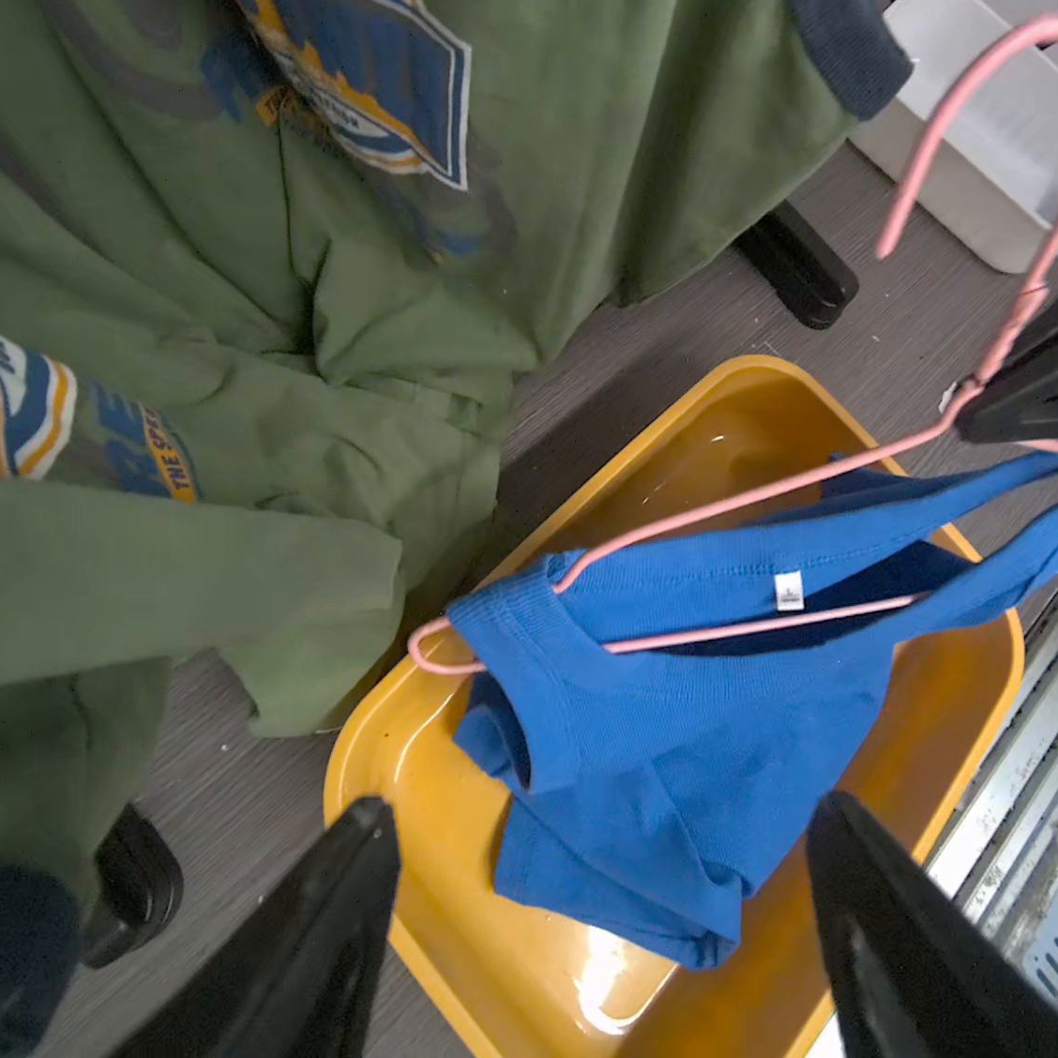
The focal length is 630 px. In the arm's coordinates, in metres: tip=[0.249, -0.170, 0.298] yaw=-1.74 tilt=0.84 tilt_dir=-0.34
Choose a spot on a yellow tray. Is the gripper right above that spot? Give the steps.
Yellow tray: at (540, 987)
Spot straight below the gripper: (503, 754)
Offset right in the picture: about 0.024 m
Offset up in the picture: about -0.107 m
Picture right, in the arm's axes = (cos(yaw), sin(yaw)) = (cos(-1.74), sin(-1.74)) = (-0.168, -0.986)
Picture up, in the arm's axes = (-sin(yaw), cos(yaw)) = (0.986, -0.168)
Move = offset right * picture right + offset up * picture up = 0.024 * (-0.168, -0.986) + (-0.107) * (0.986, -0.168) = (-0.110, -0.006) m
Target = tip + move = (0.249, -0.170) + (-0.110, -0.006) = (0.139, -0.176) m
Distance to move = sqrt((-0.110)^2 + (-0.006)^2) = 0.110 m
Lined up (within 0.02 m)? 0.110 >= 0.02, so no
